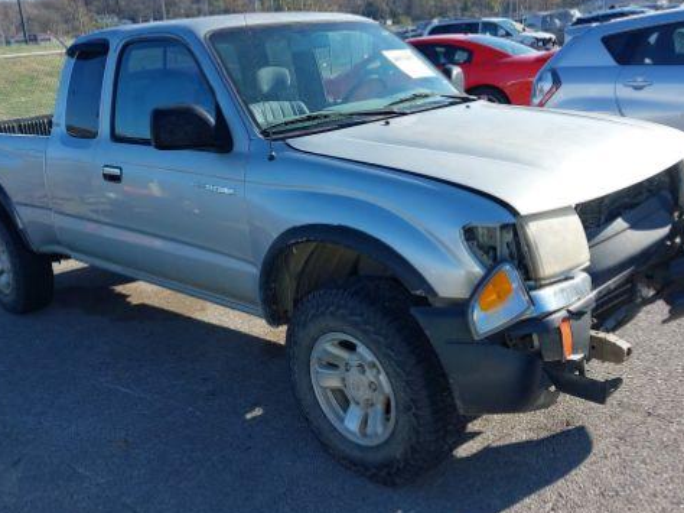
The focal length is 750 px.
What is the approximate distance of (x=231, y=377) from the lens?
14.2ft

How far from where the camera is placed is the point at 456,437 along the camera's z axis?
10.0 ft

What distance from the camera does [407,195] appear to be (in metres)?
2.88

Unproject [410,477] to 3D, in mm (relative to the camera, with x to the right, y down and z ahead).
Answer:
(281, 907, 3098)

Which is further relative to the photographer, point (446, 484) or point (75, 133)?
point (75, 133)

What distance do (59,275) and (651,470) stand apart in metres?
5.14

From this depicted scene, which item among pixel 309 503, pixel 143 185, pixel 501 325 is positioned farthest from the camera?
pixel 143 185

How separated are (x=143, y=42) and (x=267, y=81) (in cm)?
92

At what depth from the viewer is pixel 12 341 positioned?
5104 millimetres

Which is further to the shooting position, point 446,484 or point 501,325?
point 446,484

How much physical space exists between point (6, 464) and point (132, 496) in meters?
0.77

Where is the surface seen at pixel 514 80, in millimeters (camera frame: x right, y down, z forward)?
(2520, -2579, 11092)

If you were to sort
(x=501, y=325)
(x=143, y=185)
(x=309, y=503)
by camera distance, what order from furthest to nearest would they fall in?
1. (x=143, y=185)
2. (x=309, y=503)
3. (x=501, y=325)

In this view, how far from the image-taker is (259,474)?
335 cm

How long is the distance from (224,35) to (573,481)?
273 cm

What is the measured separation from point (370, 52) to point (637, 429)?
8.01 feet

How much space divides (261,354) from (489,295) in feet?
7.38

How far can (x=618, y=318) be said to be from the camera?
3.14 m

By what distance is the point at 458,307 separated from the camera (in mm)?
2770

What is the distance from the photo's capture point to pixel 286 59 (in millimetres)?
3960

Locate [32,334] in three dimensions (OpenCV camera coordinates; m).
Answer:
(-2.19, 0.55, 5.21)

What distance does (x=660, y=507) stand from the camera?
2.95 metres
